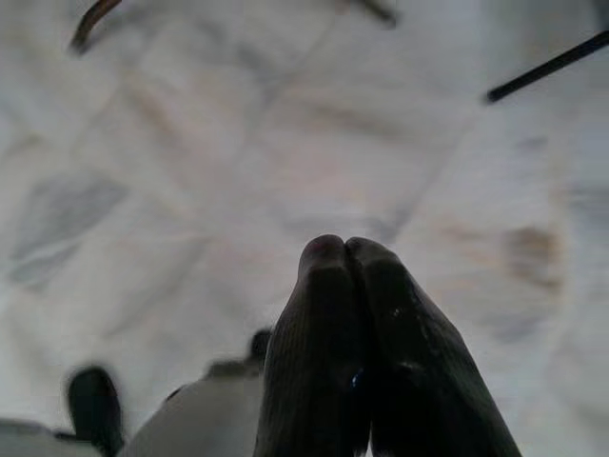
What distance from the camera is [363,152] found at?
0.71m

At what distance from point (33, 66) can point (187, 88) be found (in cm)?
33.4

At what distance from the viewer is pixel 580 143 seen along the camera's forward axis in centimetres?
71.1

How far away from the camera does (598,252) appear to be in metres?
0.67

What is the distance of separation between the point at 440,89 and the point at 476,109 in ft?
0.26

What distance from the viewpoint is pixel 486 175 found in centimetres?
70.3

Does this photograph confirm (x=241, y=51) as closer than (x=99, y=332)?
No

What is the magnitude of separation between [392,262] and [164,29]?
2.799 feet

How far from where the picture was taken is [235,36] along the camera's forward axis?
75.6 cm

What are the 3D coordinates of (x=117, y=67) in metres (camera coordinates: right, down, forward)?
(-0.373, -0.316, 0.759)

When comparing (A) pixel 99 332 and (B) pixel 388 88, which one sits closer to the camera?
(A) pixel 99 332

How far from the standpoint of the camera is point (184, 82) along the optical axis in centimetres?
74.2

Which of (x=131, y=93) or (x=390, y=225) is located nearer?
(x=390, y=225)

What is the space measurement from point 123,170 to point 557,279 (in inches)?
31.47

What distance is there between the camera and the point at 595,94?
723mm

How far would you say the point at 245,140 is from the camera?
71.6cm

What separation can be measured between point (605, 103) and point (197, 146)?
2.534ft

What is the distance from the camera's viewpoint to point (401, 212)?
0.68 metres

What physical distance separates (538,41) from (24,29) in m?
1.04

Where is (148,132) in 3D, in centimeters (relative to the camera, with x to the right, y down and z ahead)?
(-29.8, -17.8, 73.0)

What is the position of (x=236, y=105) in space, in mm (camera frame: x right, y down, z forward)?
(-131, -230, 730)
